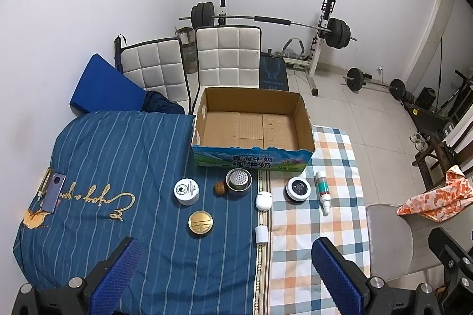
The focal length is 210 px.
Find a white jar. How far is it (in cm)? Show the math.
Position in the image: (186, 192)
Opposite edges: (179, 180), (194, 202)
Apparent size = √((194 − 179)² + (202 − 180)²) = 27 px
True size ≈ 7.4 cm
Depth = focal length × true size ÷ apparent size = 210 × 7.4 ÷ 27 = 57.6 cm
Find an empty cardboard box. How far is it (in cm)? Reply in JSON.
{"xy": [251, 127], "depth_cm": 68.9}
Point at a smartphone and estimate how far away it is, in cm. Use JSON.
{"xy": [51, 189], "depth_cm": 56.7}
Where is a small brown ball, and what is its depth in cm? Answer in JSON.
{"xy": [220, 188], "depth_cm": 56.8}
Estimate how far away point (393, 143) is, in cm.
159.0
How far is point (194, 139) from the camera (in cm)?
55.3
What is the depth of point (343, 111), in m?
1.767
